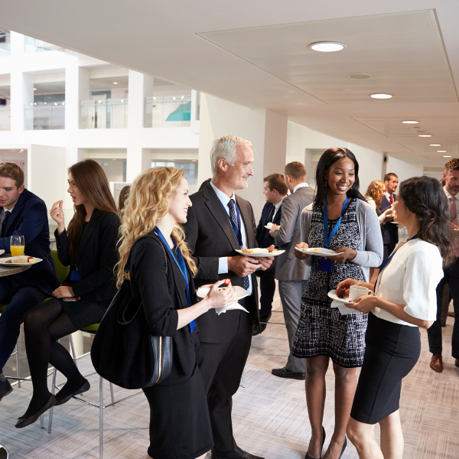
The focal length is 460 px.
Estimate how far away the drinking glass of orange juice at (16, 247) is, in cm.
276.4
